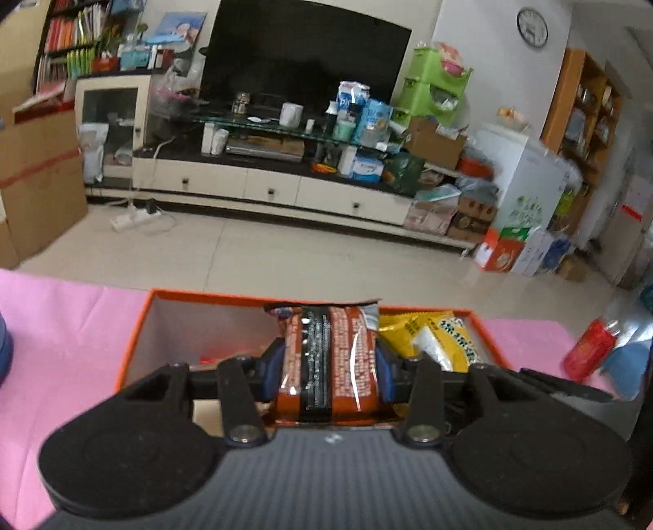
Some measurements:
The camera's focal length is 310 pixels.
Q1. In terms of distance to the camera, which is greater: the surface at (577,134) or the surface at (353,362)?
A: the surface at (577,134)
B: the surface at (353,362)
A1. A

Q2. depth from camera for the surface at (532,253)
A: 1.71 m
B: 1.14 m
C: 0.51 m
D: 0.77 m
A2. A

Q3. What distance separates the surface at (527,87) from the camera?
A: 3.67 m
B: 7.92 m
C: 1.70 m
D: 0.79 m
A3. C

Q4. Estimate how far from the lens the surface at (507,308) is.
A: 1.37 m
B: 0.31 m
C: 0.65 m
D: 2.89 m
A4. A

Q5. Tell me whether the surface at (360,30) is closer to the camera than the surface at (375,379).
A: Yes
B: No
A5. B

